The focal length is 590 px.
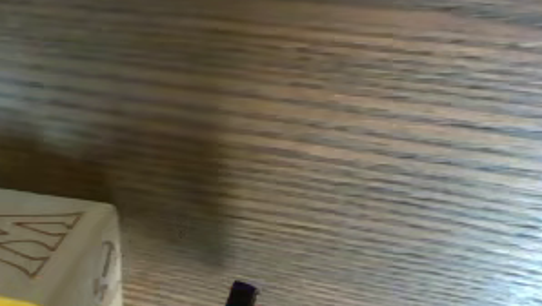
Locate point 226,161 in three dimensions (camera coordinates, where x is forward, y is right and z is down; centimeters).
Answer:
(10.3, -0.8, 0.1)

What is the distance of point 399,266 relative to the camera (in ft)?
0.351

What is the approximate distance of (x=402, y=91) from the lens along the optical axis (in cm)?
9.5

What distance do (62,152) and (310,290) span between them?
2.05 inches

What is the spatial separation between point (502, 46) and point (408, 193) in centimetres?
2.6

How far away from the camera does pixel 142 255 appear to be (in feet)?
0.370

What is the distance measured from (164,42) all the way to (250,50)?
1.4cm

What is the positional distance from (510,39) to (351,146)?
2.7 centimetres

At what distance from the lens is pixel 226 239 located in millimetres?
109

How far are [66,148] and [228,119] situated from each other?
0.103ft

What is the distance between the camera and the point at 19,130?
10.5 cm

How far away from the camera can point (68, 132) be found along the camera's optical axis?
0.104 meters

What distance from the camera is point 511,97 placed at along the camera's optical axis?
9.3cm

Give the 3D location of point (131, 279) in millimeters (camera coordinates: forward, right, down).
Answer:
(115, -28, 25)

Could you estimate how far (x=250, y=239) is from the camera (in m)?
0.108

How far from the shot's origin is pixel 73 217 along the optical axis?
10.3 cm

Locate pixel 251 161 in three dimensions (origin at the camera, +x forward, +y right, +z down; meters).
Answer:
(0.102, -0.004, 0.001)

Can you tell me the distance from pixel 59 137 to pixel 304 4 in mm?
50
